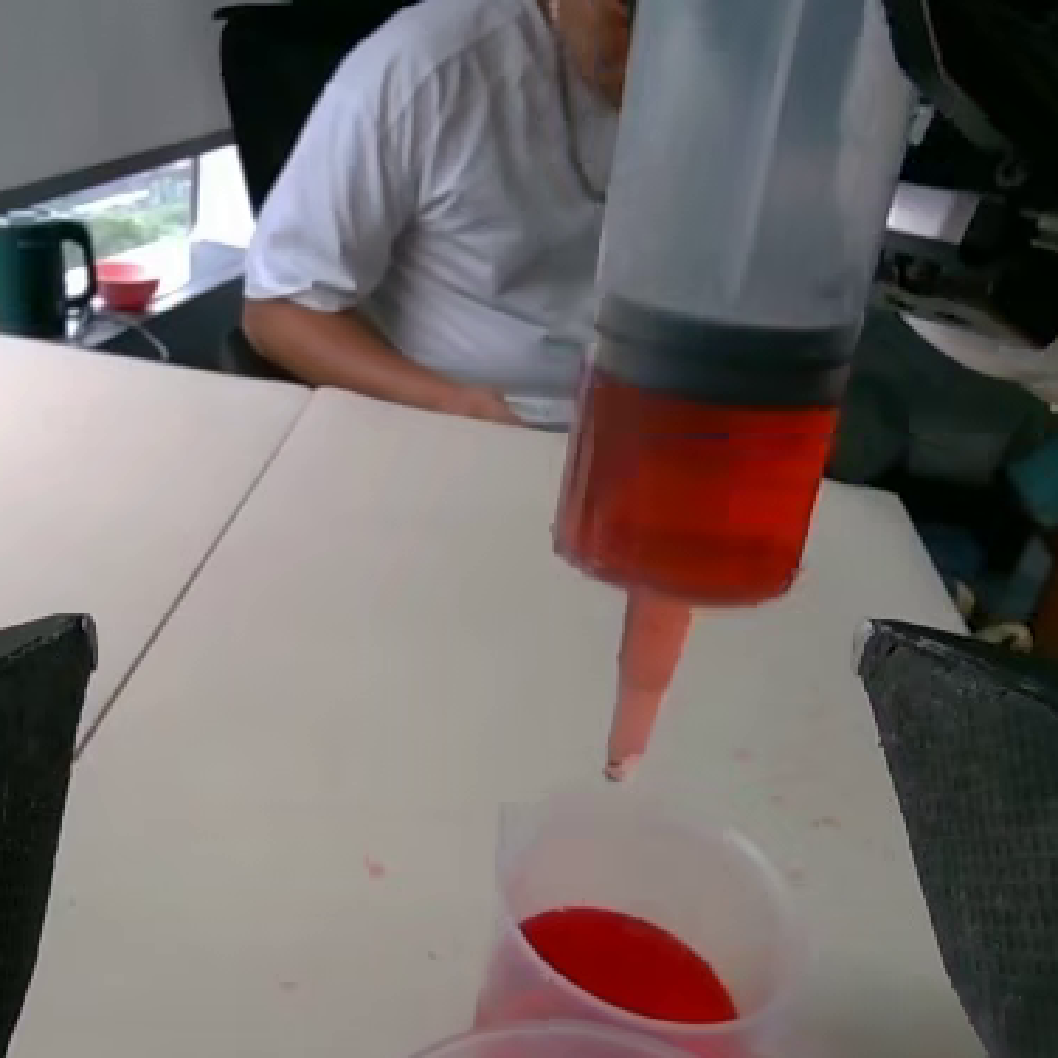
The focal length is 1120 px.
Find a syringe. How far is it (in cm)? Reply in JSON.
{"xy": [724, 206], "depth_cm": 14.3}
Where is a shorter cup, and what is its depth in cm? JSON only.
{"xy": [640, 941], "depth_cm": 29.2}
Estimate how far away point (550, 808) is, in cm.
29.2
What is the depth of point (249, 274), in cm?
105.6
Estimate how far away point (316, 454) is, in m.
0.656
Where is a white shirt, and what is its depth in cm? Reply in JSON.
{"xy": [437, 178], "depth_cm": 97.6}
